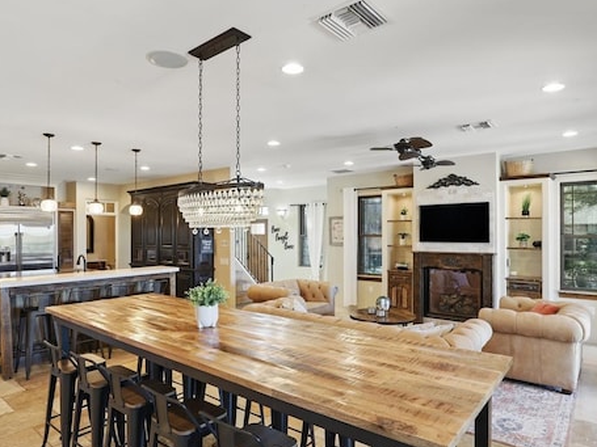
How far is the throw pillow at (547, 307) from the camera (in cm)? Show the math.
Edges: (532, 306), (559, 309)
Real span ~ 31.5 cm
Span in the image = sqrt((559 - 532)**2 + (309 - 306)**2) = 27 px
Focal length ~ 410 px
Depth = focal length * real span / span in the image = 410 * 31.5 / 27 = 478.3 cm
